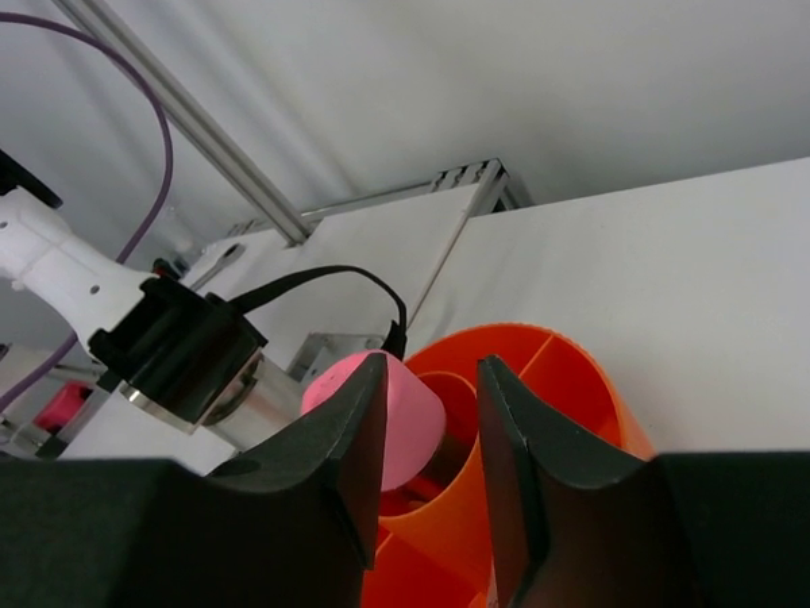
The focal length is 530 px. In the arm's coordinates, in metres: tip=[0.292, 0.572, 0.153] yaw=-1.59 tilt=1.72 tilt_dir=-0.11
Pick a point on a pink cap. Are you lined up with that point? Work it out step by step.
Pink cap: at (412, 426)
Where the gripper would land if it went straight down: (620, 575)
Error right in the image ≈ -0.026 m
Error up in the image ≈ 0.009 m
Image right, in the arm's axes = (cos(yaw), sin(yaw)) = (cos(-1.59), sin(-1.59)) = (-0.019, -1.000)
Image up, in the arm's axes = (-sin(yaw), cos(yaw)) = (1.000, -0.019)
Move = error right × image right + error up × image up = -0.026 × (-0.019, -1.000) + 0.009 × (1.000, -0.019) = (0.009, 0.026) m
New position = tip + move = (0.292, 0.572) + (0.009, 0.026) = (0.301, 0.598) m
Length of the move = √(0.009² + 0.026²) = 0.028 m
Lined up (within 0.02 m)? 0.028 ≥ 0.02, so no
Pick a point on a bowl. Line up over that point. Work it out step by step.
Bowl: at (567, 373)
Where the gripper would land if it went straight down: (620, 575)
Error right in the image ≈ 0.016 m, after correcting for the viewing angle (in raw pixels, the point is left of the landing spot)
Error up in the image ≈ 0.058 m
Image right, in the arm's axes = (cos(yaw), sin(yaw)) = (cos(-1.59), sin(-1.59)) = (-0.019, -1.000)
Image up, in the arm's axes = (-sin(yaw), cos(yaw)) = (1.000, -0.019)
Move = error right × image right + error up × image up = 0.016 × (-0.019, -1.000) + 0.058 × (1.000, -0.019) = (0.058, -0.017) m
New position = tip + move = (0.292, 0.572) + (0.058, -0.017) = (0.350, 0.555) m
Length of the move = √(0.058² + (-0.017)²) = 0.060 m
Lined up before moving (within 0.02 m)? 0.060 ≥ 0.02, so no
